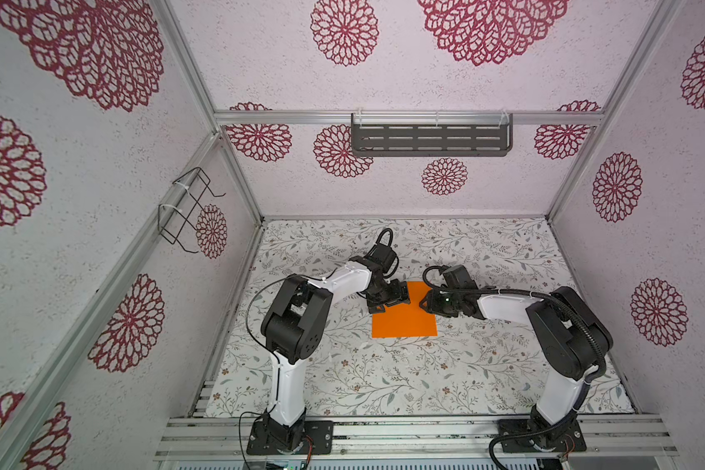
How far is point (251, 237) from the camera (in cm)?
124.2
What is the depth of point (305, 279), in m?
0.570
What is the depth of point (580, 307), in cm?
53.0
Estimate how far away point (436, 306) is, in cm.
87.6
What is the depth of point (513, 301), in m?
0.607
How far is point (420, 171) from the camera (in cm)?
113.4
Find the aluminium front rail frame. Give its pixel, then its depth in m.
(178, 437), 0.767 m
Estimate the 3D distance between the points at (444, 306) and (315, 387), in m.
0.412
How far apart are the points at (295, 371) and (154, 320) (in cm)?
42.1
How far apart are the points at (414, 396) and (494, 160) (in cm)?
81.4
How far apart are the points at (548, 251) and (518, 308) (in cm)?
64.3
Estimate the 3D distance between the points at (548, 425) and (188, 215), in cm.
97.3
